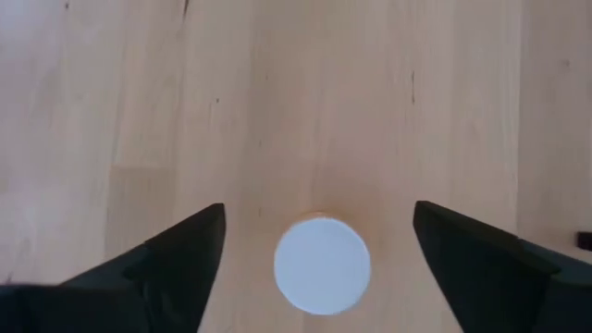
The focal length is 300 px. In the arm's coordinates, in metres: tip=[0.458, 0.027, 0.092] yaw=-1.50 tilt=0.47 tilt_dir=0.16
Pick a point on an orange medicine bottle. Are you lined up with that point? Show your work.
Orange medicine bottle: at (322, 264)
Where the gripper would land: (318, 206)
Offset right in the picture: about 0.000 m
Offset up in the picture: about -0.024 m
Picture right, in the arm's axes = (cos(yaw), sin(yaw)) = (cos(-1.50), sin(-1.50)) = (0.071, -0.997)
Picture up, in the arm's axes = (-sin(yaw), cos(yaw)) = (0.997, 0.071)
Move = offset right * picture right + offset up * picture up = 0.000 * (0.071, -0.997) + (-0.024) * (0.997, 0.071) = (-0.024, -0.002) m
Target = tip + move = (0.458, 0.027) + (-0.024, -0.002) = (0.434, 0.025) m
Distance to move = sqrt((-0.024)^2 + (-0.002)^2) = 0.024 m
Lined up (within 0.02 m)? 0.024 >= 0.02, so no
